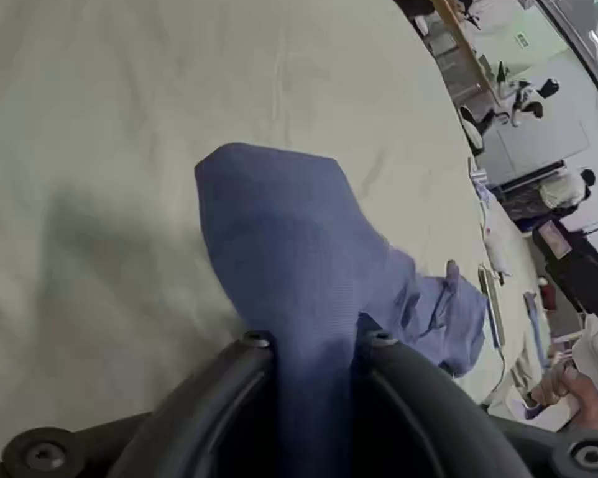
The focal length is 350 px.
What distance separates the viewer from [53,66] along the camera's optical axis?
12.5 cm

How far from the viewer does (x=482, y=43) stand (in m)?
4.37

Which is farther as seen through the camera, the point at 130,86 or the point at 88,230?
the point at 130,86

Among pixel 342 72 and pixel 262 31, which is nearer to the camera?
pixel 262 31

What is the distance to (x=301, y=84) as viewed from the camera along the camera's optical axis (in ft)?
0.99

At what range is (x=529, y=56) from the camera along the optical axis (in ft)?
12.79

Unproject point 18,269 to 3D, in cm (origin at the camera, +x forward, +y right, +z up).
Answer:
(10.6, -10.3, -1.7)

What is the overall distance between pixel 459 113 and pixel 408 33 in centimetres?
327.9

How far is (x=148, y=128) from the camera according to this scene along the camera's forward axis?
0.17 metres

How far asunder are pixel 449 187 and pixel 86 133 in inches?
25.36

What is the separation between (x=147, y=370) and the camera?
13.9cm

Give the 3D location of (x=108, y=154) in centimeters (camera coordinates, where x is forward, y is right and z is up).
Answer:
(14.6, -8.9, 3.5)

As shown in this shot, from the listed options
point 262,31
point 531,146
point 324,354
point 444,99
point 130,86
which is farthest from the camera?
point 531,146

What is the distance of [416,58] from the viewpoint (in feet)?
2.94

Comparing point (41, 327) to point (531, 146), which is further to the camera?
point (531, 146)

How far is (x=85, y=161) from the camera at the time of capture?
0.14m

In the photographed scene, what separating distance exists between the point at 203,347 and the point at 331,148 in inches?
8.42

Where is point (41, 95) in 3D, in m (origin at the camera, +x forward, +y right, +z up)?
(0.120, -0.115, 0.056)

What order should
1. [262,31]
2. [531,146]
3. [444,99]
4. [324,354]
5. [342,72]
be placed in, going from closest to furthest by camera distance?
[324,354] → [262,31] → [342,72] → [444,99] → [531,146]

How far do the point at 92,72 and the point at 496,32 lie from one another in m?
6.03

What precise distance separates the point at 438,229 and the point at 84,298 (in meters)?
0.49

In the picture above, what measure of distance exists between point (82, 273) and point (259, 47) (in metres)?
0.23

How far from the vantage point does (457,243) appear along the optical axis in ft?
1.90
